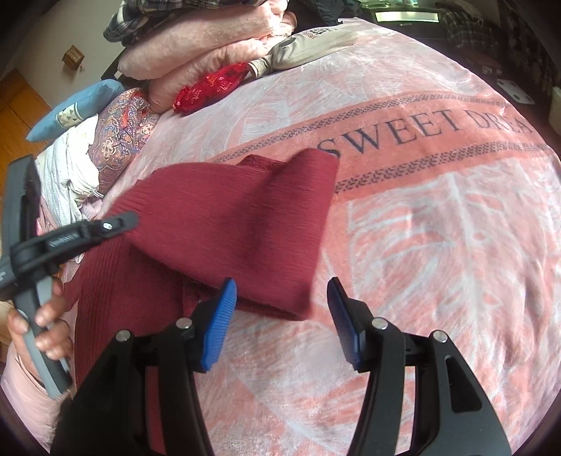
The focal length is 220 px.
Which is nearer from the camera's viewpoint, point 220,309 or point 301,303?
point 220,309

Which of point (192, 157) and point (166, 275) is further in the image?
point (192, 157)

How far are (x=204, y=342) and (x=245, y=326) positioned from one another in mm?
112

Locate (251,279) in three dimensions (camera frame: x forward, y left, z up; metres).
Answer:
(0.153, 0.022, -0.036)

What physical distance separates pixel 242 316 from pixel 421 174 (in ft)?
0.692

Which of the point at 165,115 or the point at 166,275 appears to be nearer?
the point at 166,275

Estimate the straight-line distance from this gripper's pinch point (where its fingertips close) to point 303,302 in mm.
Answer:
23

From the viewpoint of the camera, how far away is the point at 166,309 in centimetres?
20.6

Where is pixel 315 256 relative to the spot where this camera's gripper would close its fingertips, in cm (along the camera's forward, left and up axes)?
(2.4, -2.3, 1.8)

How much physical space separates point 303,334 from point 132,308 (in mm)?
247

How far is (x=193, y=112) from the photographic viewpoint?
1.700 ft

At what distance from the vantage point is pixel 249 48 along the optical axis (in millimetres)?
451

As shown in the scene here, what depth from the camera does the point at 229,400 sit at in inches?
5.64

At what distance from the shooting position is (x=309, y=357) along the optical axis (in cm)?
14.1

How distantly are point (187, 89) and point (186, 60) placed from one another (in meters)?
0.113

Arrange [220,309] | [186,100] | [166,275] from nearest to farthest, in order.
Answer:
[220,309] < [166,275] < [186,100]

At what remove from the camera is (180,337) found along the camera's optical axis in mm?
67

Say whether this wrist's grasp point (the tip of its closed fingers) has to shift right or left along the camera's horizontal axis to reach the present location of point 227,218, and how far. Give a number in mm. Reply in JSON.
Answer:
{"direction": "left", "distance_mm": 49}

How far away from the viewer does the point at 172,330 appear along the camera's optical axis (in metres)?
0.070

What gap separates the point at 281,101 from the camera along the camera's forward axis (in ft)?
1.049

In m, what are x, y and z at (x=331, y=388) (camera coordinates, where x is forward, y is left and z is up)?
(0.123, -0.037, -0.114)

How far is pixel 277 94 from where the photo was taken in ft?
1.113

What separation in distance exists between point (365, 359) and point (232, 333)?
5.57 inches

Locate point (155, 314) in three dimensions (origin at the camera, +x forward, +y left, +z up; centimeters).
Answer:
(21.3, 15.2, -10.0)

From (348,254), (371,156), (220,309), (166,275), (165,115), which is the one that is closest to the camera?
(220,309)

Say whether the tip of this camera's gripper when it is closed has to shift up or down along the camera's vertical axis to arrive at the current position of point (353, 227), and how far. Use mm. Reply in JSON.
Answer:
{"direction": "up", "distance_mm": 40}

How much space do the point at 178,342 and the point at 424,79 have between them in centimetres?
41.7
